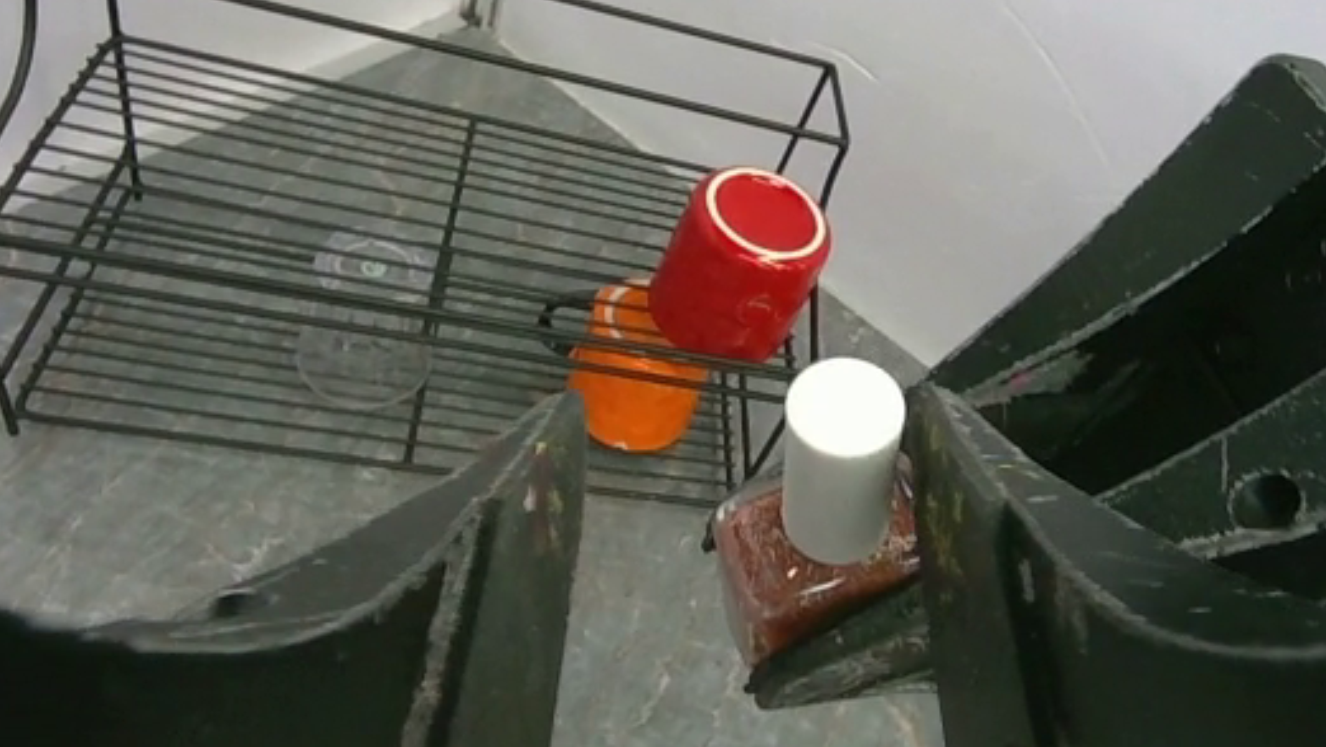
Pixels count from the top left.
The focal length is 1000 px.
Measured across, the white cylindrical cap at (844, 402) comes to 1.4 cm.
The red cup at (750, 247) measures 8.0 cm across.
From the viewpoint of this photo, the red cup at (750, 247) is 53.0 cm away.
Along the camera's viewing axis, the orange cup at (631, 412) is 64.6 cm out.
